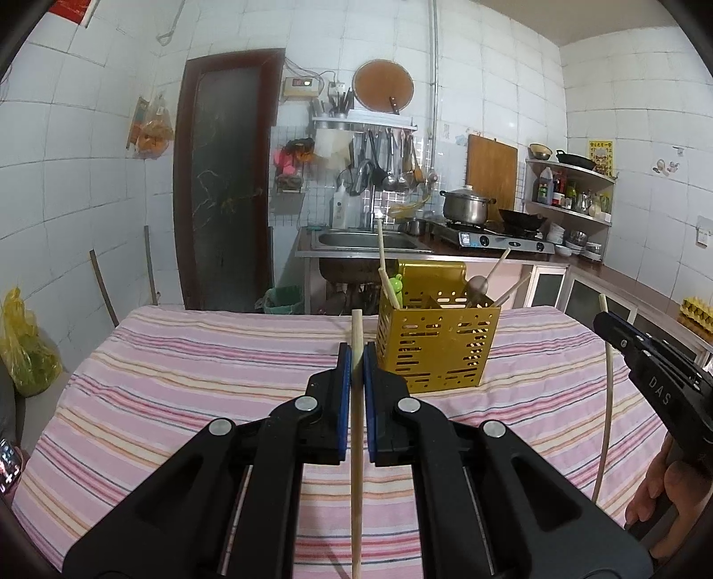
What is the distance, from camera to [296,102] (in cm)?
129.4

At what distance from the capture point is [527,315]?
566 millimetres

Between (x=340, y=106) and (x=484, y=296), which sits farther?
(x=340, y=106)

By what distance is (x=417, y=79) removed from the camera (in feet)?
4.357

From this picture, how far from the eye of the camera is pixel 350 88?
1.300 m

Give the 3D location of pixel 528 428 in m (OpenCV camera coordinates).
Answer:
(0.223, 0.186, 0.268)

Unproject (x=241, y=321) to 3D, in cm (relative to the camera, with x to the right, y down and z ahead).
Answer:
(-21.5, 7.0, 48.3)

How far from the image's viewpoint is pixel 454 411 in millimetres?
312

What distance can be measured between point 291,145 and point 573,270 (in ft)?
5.740

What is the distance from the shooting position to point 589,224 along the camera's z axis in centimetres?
146.9

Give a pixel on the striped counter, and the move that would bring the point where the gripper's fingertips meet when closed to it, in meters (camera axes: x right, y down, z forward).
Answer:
[178,379], offset (-0.249, 0.099, 0.182)

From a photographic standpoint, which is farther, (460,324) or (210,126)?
(210,126)

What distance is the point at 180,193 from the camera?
4.530 feet

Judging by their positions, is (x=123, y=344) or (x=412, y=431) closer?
(x=412, y=431)

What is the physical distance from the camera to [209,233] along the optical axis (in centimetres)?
151.5

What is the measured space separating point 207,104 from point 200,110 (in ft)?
0.184

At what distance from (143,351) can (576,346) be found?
82.8 cm

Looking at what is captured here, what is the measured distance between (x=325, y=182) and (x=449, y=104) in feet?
3.137
